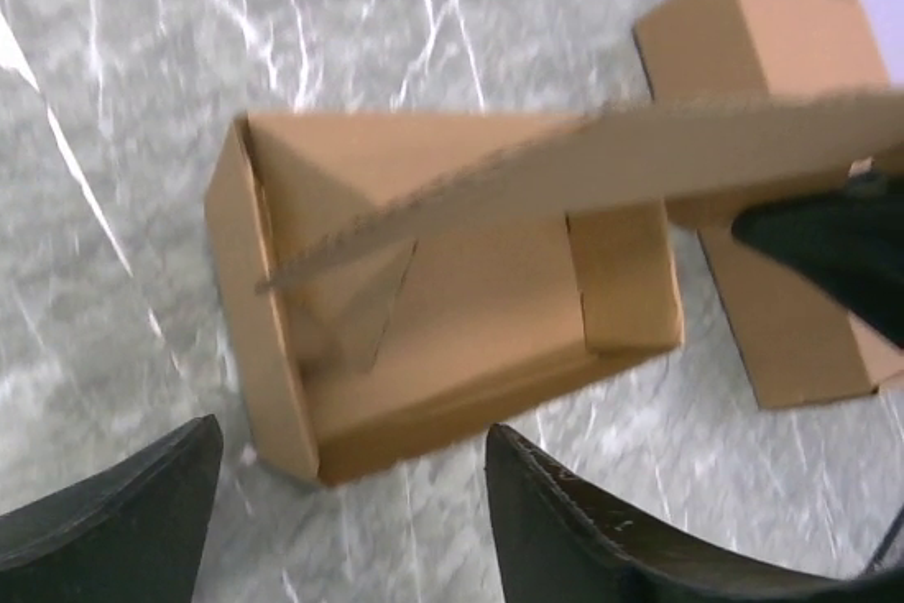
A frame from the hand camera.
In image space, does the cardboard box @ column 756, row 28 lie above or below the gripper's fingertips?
above
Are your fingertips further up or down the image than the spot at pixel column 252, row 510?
up
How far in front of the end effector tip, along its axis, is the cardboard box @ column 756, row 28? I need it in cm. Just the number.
29.6
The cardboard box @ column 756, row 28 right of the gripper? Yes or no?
yes
